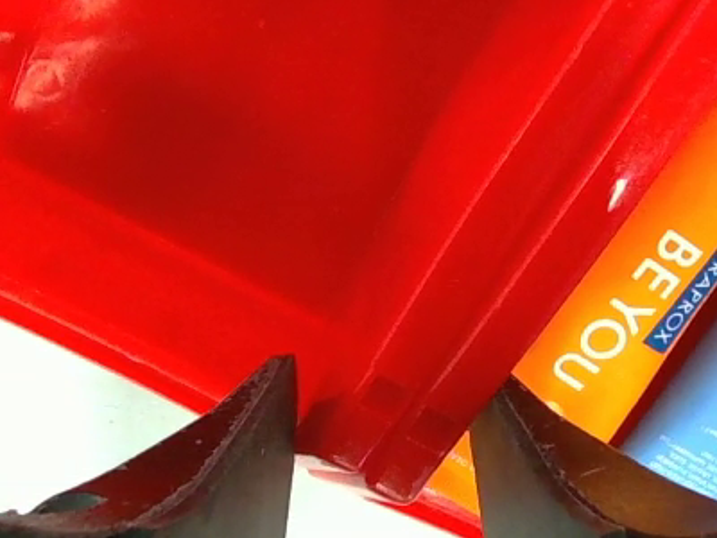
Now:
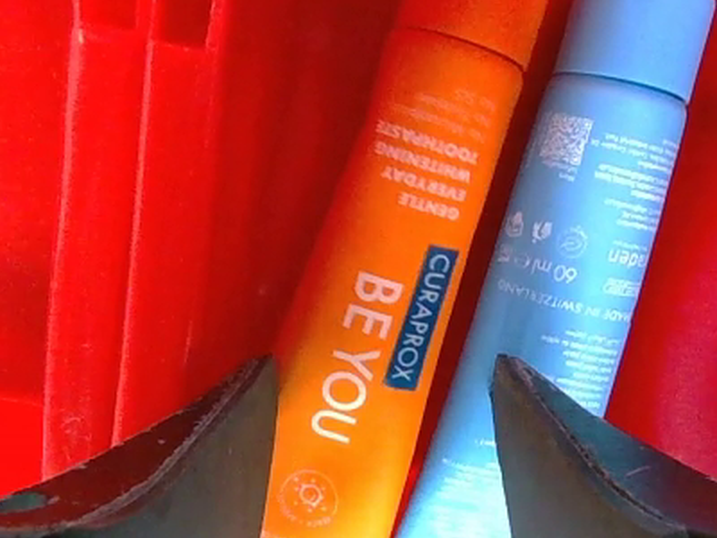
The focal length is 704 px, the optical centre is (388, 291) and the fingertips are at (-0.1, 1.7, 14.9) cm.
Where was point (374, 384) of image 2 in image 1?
[636, 339]
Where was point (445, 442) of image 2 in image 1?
[670, 417]
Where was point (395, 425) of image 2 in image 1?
[631, 384]
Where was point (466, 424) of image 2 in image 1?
[697, 406]
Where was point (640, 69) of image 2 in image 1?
out of view
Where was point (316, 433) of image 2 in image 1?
[554, 374]
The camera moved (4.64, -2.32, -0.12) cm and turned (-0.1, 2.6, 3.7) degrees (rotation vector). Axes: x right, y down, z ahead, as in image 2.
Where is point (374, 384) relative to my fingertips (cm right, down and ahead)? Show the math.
Match in image 1: (636, 339)
Lens distortion: small
With the camera's turn undone = (636, 339) rotated by (0.1, -2.6, -3.7) degrees = (603, 322)
Parallax in x = 603 − 374 = 229 px
Pixels from centre = 603 − 388 = 215 px
Depth = (focal length × move right − pixels from centre × move ahead) / parallax = (704 × 4.64 − 215 × (-0.12)) / 229 = (3266.56 − (-25.8)) / 229 = 3292.36 / 229 = 14.4 cm
Right of the camera = (x − centre x) × depth / focal length = (374 − 388) × 14.4 / 704 = -0.3 cm
Down from the camera = (y − centre y) × depth / focal length = (384 − 291) × 14.4 / 704 = 1.9 cm
Offset = (right, down, depth) − fingertips = (-0.3, 1.9, 14.4) − (-0.1, 1.7, 14.9) = (-0.2, 0.2, -0.5) cm
If I closed now, would that point be between the fingertips? yes
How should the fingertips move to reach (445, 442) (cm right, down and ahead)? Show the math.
Match in image 1: (670, 417)
Lens distortion: small
With the camera's turn undone = (670, 417) rotated by (0.1, -2.6, -3.7) degrees = (641, 396)
Parallax in x = 641 − 445 = 196 px
Pixels from centre = 641 − 388 = 253 px
Depth = (focal length × move right − pixels from centre × move ahead) / parallax = (704 × 4.64 − 253 × (-0.12)) / 196 = (3266.56 − (-30.36)) / 196 = 3296.92 / 196 = 16.8 cm
Right of the camera = (x − centre x) × depth / focal length = (445 − 388) × 16.8 / 704 = 1.4 cm
Down from the camera = (y − centre y) × depth / focal length = (442 − 291) × 16.8 / 704 = 3.6 cm
Offset = (right, down, depth) − fingertips = (1.4, 3.6, 16.8) − (-0.1, 1.7, 14.9) = (1.5, 1.9, 1.9) cm
If I closed now, would that point be between the fingertips? no
